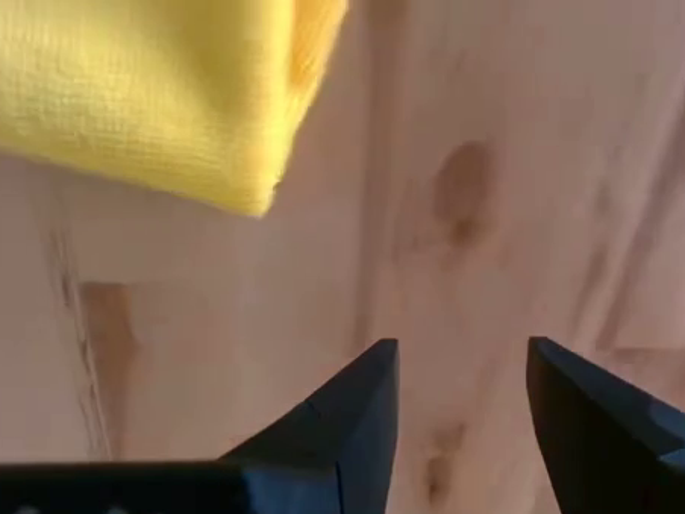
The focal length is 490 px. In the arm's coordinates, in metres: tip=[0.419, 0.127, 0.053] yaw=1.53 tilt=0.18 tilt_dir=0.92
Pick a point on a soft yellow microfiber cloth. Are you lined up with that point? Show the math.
Soft yellow microfiber cloth: at (149, 91)
Going straight down, the gripper lands at: (423, 253)
Offset right in the image ≈ -0.070 m
Offset up in the image ≈ 0.052 m
Image right, in the arm's axes = (cos(yaw), sin(yaw)) = (cos(1.53), sin(1.53)) = (0.041, 0.999)
Image up, in the arm's axes = (-sin(yaw), cos(yaw)) = (-0.999, 0.041)
Move = offset right × image right + offset up × image up = -0.070 × (0.041, 0.999) + 0.052 × (-0.999, 0.041) = (-0.055, -0.068) m
Target = tip + move = (0.419, 0.127) + (-0.055, -0.068) = (0.364, 0.059) m
Distance to move = √((-0.055)² + (-0.068)²) = 0.087 m
Lined up (within 0.02 m)? 0.087 ≥ 0.02, so no
